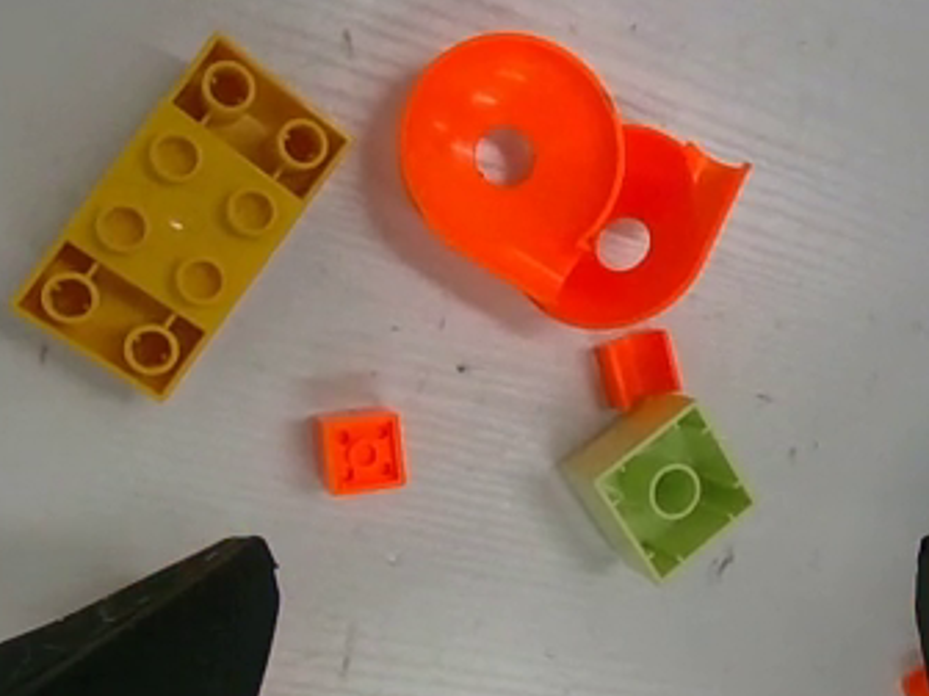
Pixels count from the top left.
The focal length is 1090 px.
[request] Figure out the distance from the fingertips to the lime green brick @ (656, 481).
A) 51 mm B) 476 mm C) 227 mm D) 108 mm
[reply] D
